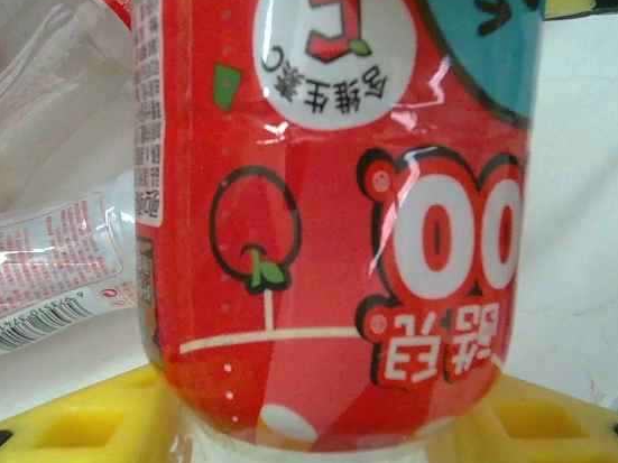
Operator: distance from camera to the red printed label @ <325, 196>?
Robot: roughly 57 mm
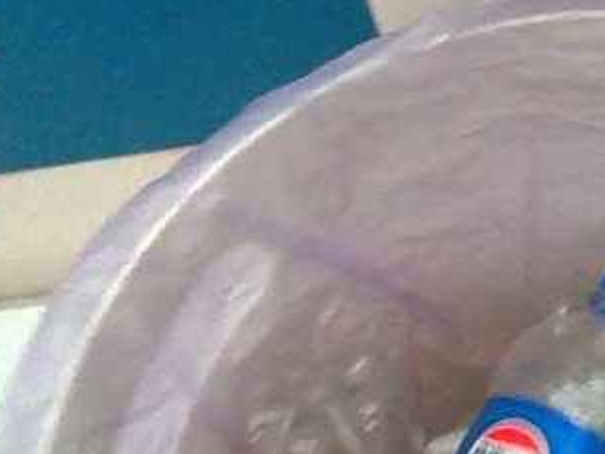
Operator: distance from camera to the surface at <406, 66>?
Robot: roughly 237 mm
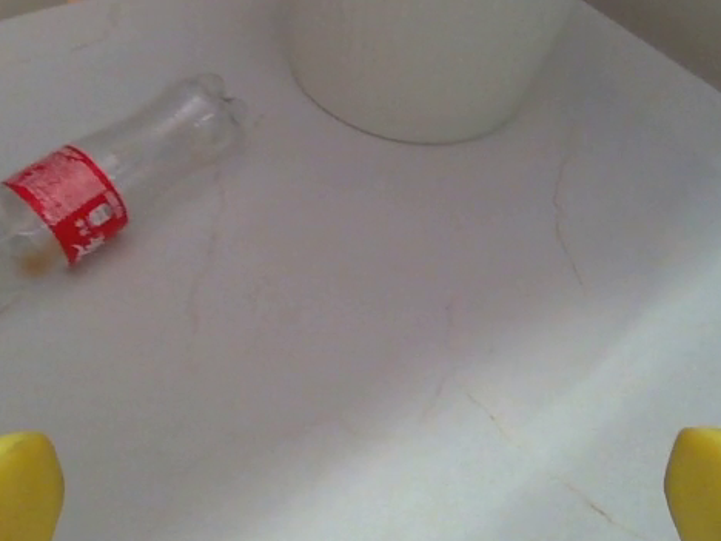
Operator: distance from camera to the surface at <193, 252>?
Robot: roughly 403 mm
